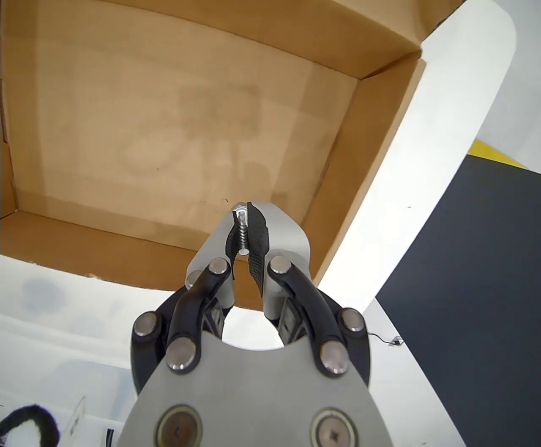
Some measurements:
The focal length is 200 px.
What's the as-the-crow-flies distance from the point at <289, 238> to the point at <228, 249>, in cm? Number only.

3.1

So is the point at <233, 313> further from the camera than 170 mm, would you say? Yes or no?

yes

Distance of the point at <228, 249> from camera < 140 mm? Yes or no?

yes

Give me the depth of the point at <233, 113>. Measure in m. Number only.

0.172

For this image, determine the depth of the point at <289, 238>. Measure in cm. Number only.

9.9

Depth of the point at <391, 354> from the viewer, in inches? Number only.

57.7

